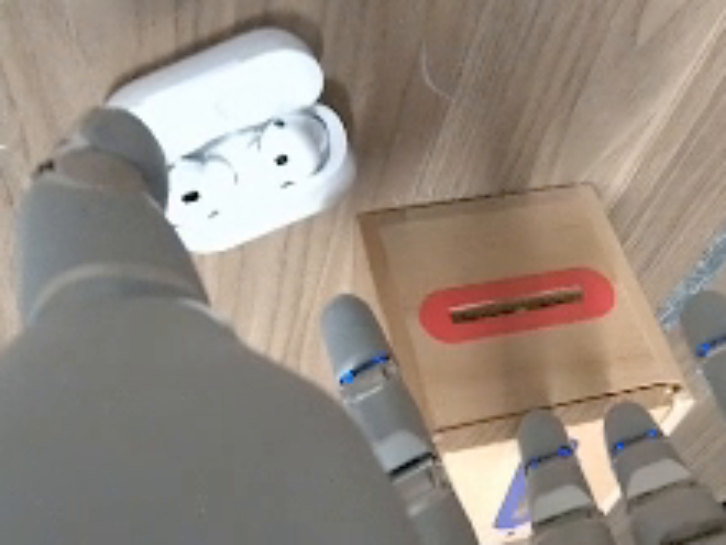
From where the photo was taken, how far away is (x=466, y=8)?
0.679 ft

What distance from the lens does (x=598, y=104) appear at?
241 millimetres

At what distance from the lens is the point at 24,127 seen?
0.207 m

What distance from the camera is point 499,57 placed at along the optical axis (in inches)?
8.69

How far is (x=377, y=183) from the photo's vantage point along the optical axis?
9.71 inches

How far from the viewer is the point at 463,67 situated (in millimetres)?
221

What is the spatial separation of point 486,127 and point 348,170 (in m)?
0.047

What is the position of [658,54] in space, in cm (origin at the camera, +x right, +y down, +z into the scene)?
(9.2, -6.0, 23.1)

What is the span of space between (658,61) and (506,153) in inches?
2.08

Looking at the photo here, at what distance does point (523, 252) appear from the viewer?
240mm

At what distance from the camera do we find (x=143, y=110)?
19.5cm

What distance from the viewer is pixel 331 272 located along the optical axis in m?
0.274

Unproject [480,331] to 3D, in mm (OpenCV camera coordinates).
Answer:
(36, 17, 222)

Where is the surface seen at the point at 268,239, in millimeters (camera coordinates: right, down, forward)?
(-30, -9, 255)

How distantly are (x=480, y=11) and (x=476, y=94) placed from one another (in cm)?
2.6
